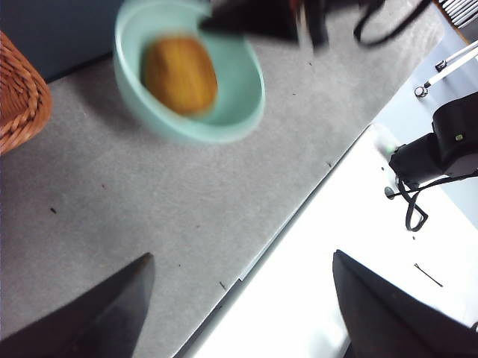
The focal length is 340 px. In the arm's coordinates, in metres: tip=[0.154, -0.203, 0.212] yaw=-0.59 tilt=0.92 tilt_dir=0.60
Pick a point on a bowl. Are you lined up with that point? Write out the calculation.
Bowl: pixel (246, 104)
Where the gripper would land if lowered vertically: (144, 313)
Offset right in the image ~ 0.062 m
Offset up in the image ~ 0.187 m
Image right, in the arm's axes = (cos(yaw), sin(yaw)) = (cos(-0.59), sin(-0.59)) = (0.831, -0.556)
Image up, in the arm's axes = (-sin(yaw), cos(yaw)) = (0.556, 0.831)
Move = offset right * image right + offset up * image up = 0.062 * (0.831, -0.556) + 0.187 * (0.556, 0.831) = (0.155, 0.121) m
Goal = tip + move = (0.154, -0.203) + (0.155, 0.121) = (0.309, -0.082) m
Distance to move = sqrt(0.155**2 + 0.121**2) = 0.197 m
Lined up (within 0.02 m)? 0.197 >= 0.02, so no
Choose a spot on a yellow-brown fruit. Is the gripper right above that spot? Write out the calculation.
Yellow-brown fruit: pixel (180, 74)
Where the gripper would land if lowered vertically: (144, 313)
Offset right in the image ~ -0.007 m, after correcting for the viewing angle (in raw pixels, the point is right of the landing spot)
Offset up in the image ~ 0.189 m
Image right, in the arm's axes = (cos(yaw), sin(yaw)) = (cos(-0.59), sin(-0.59)) = (0.831, -0.556)
Image up, in the arm's axes = (-sin(yaw), cos(yaw)) = (0.556, 0.831)
Move = offset right * image right + offset up * image up = -0.007 * (0.831, -0.556) + 0.189 * (0.556, 0.831) = (0.099, 0.161) m
Goal = tip + move = (0.154, -0.203) + (0.099, 0.161) = (0.253, -0.042) m
Distance to move = sqrt(0.099**2 + 0.161**2) = 0.189 m
Lined up (within 0.02 m)? 0.189 >= 0.02, so no
